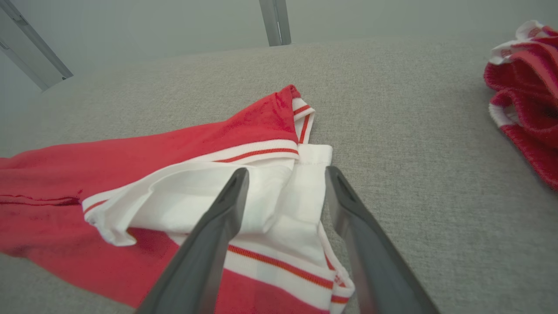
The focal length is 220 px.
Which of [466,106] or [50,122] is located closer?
[466,106]

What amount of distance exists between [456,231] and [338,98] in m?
0.146

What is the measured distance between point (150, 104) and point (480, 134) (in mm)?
354

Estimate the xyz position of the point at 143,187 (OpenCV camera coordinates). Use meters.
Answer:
(-0.089, 0.022, 0.140)

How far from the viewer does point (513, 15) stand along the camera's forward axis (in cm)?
47.8

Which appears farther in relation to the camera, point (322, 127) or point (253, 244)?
point (322, 127)

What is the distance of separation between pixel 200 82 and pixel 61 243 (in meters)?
0.230

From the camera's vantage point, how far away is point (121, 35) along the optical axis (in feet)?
2.478

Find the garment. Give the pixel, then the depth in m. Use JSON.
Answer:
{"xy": [131, 161], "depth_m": 0.190}

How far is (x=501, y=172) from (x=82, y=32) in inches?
46.73

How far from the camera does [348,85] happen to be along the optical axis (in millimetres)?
232

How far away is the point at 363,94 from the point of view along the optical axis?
8.54 inches

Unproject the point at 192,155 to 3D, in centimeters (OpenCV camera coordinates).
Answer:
(-7.1, 0.1, 17.5)

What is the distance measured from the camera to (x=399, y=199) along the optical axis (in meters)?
0.142

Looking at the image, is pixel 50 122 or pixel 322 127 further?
pixel 50 122

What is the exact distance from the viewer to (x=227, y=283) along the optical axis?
0.120 meters

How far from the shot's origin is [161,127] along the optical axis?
24.2 centimetres

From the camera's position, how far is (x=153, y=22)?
69.7cm
